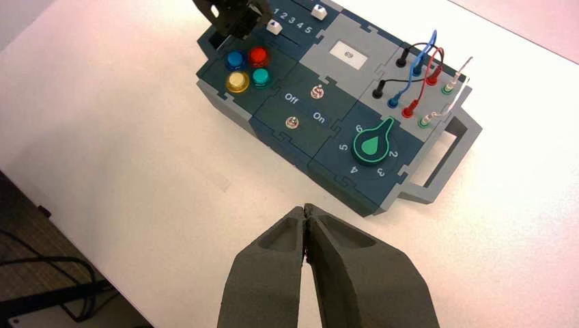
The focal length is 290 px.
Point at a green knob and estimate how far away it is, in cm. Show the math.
Pixel: (371, 145)
Edges: (355, 136), (389, 143)
Apparent size = √((389 − 355)² + (143 − 136)²) = 35 px
Physical size ≈ 4.0 cm
Distance from the camera = focal length × physical size / apparent size = 290 × 4.0 / 35 = 33.1 cm
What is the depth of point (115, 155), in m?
0.496
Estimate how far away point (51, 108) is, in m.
0.532
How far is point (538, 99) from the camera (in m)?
0.446
